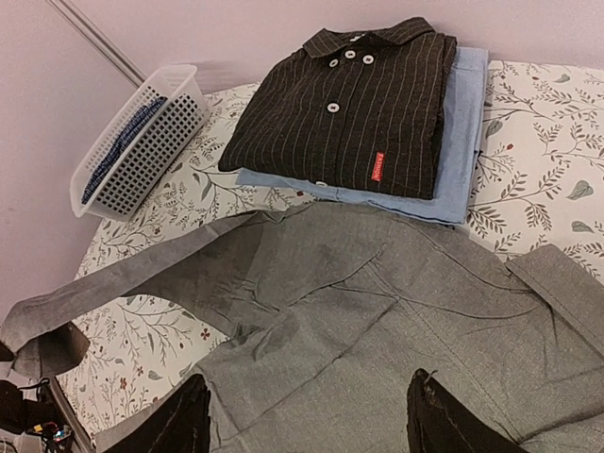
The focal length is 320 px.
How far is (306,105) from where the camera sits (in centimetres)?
31.3

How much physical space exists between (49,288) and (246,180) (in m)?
0.611

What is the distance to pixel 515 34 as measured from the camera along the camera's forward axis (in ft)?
0.981

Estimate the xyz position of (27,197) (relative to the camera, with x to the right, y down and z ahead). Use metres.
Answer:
(-0.614, -0.061, 0.532)

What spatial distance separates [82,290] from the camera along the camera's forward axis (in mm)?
228

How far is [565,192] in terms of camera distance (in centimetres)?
23.1

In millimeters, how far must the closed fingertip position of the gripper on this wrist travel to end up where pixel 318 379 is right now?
189

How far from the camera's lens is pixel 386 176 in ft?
0.861

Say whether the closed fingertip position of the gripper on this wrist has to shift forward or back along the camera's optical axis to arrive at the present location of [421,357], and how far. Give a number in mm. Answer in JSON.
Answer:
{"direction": "forward", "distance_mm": 142}

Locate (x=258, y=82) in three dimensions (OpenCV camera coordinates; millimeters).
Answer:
(-88, -276, 579)

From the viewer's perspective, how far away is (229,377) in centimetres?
30.5

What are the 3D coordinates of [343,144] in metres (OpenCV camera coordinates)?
(0.036, -0.071, 0.280)

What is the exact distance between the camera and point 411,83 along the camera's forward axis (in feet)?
0.896

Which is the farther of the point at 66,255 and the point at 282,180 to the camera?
the point at 66,255

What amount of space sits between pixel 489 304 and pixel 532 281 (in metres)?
0.040

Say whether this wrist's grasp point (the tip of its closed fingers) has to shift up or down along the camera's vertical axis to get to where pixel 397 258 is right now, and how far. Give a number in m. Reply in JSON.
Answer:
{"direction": "up", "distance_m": 0.022}

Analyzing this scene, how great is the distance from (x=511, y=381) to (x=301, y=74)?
39.1 cm

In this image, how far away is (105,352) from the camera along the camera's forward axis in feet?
1.394

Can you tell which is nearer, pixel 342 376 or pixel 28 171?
pixel 342 376

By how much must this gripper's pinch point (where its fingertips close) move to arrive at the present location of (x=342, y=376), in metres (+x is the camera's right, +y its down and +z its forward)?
(0.032, 0.077, 0.161)

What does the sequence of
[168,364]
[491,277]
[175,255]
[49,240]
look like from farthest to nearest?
[49,240] → [168,364] → [175,255] → [491,277]

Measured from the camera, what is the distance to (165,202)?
20.76 inches

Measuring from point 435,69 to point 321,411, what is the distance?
1.069 ft

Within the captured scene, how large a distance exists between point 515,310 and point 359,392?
0.471 ft

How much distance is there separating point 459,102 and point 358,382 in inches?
10.99

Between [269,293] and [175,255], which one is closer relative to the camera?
[175,255]

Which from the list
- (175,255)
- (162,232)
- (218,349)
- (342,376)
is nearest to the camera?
(342,376)
